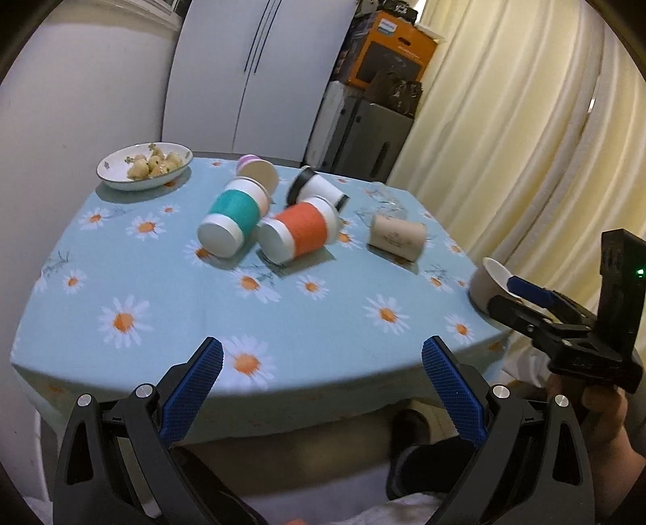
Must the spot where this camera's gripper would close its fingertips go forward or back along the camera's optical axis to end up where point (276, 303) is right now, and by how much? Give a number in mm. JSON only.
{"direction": "forward", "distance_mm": 140}

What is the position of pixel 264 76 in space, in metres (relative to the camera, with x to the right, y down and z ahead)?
(-0.365, -1.180, 1.146)

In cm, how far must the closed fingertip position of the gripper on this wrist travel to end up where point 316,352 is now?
12.0

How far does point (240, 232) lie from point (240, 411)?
197mm

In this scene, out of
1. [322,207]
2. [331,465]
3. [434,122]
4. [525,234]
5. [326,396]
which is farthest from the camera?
[434,122]

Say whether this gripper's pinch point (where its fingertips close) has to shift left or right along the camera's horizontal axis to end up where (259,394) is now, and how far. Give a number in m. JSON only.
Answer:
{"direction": "left", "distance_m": 0.057}

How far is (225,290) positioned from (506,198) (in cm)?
102.2

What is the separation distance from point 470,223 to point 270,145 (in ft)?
4.312

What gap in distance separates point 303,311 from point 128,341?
190 millimetres

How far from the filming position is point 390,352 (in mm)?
267

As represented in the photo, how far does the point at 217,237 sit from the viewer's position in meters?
0.264

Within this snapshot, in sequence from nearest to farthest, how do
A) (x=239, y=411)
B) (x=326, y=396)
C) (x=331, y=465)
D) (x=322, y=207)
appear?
(x=239, y=411) → (x=326, y=396) → (x=322, y=207) → (x=331, y=465)

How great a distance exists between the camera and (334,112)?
1.299 metres

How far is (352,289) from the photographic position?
1.069 ft

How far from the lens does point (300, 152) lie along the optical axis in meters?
1.611

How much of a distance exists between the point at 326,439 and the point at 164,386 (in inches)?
23.76

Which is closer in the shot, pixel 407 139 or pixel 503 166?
pixel 503 166

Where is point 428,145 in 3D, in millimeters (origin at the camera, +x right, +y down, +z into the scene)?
(556, -670, 1140)

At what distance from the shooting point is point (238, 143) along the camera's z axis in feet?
4.684

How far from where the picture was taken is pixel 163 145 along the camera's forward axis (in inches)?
16.25

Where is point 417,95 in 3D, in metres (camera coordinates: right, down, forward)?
(0.515, -0.966, 1.065)

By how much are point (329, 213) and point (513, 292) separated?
9.71 inches

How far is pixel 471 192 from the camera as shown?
0.975 metres

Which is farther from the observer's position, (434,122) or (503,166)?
(434,122)

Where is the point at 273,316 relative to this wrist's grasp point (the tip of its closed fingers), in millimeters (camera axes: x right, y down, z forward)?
(-54, 14, 125)

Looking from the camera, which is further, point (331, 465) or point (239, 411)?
point (331, 465)

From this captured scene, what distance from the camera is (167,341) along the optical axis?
19.2 cm
